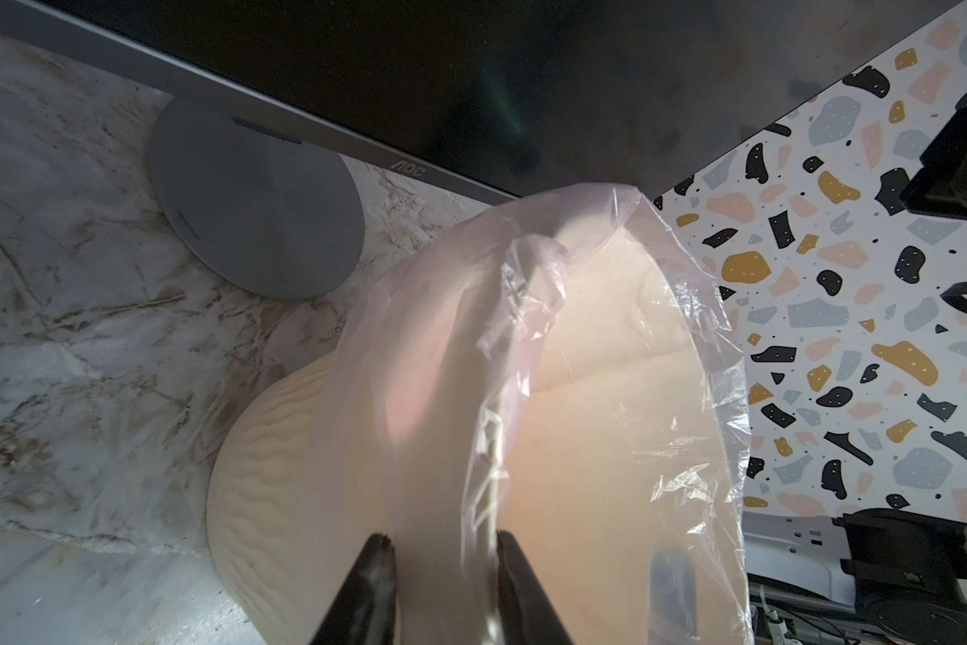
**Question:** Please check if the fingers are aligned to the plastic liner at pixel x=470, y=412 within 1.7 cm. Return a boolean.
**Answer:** False

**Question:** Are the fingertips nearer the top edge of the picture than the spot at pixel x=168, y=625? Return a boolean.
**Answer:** True

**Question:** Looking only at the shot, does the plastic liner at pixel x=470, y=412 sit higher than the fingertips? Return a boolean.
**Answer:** True

